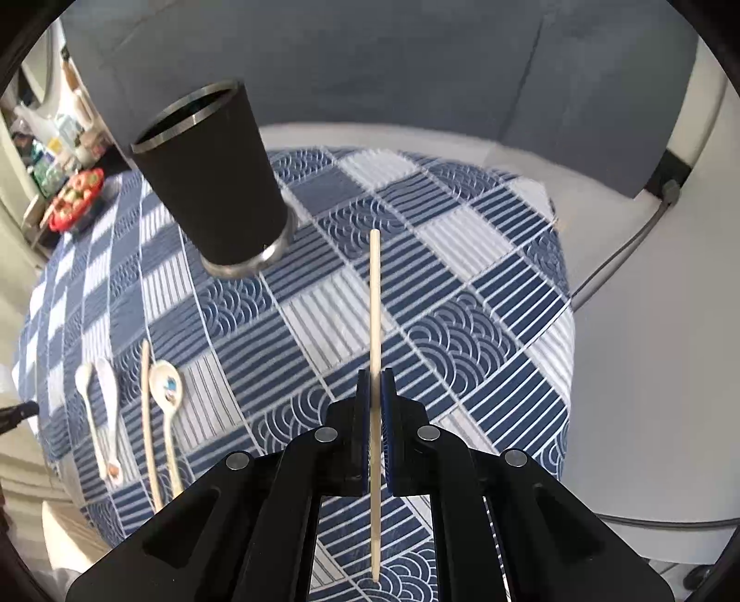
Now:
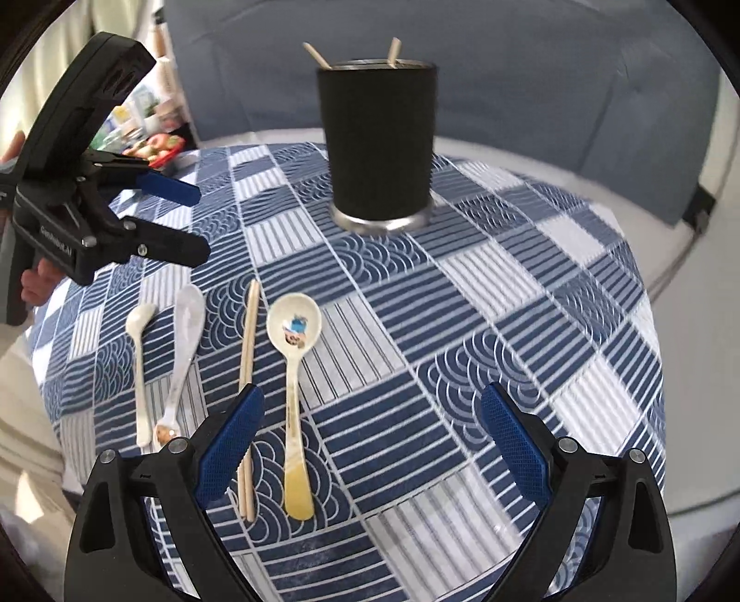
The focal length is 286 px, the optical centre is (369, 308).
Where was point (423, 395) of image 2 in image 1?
[255, 447]
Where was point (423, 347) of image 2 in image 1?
[257, 403]
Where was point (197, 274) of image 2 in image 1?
[113, 333]
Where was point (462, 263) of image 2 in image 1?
[305, 304]
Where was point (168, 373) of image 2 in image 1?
[106, 424]
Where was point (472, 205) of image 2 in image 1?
[340, 218]
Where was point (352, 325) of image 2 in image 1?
[207, 382]
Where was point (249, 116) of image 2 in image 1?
hidden
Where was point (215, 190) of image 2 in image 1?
[127, 230]
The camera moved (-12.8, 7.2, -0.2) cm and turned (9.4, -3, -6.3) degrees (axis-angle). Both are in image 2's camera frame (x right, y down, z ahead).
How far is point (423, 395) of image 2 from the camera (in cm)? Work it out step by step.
In image 1: (255, 447)
Lens distortion: too large to triangulate
Depth ≈ 17.8 cm
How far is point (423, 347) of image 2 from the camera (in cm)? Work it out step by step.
In image 1: (257, 403)
Lens distortion: too large to triangulate
Depth ≈ 19.9 cm
